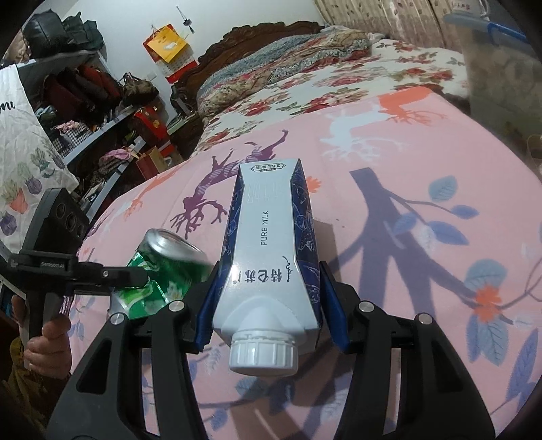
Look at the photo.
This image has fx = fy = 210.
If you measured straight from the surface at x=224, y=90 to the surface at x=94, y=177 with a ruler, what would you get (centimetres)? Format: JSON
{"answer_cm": 113.8}
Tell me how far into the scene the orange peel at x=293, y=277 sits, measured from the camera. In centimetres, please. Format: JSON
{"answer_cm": null}
